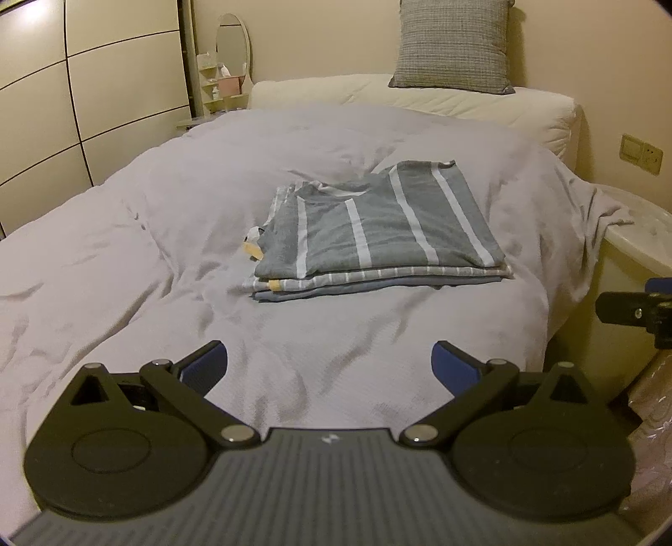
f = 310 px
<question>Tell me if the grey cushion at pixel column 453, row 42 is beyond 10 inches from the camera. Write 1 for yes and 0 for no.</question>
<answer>1</answer>
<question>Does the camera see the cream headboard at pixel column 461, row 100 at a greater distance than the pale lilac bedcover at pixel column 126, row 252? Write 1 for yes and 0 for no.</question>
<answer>1</answer>
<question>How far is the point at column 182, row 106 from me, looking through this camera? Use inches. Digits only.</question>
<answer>72.2</answer>
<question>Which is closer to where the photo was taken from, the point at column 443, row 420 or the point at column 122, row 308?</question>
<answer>point at column 443, row 420</answer>
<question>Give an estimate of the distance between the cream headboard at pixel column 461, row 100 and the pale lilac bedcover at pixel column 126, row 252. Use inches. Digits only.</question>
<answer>38.4</answer>
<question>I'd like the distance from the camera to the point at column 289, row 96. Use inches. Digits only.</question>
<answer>48.8</answer>
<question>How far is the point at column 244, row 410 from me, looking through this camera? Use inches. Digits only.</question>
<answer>9.4</answer>
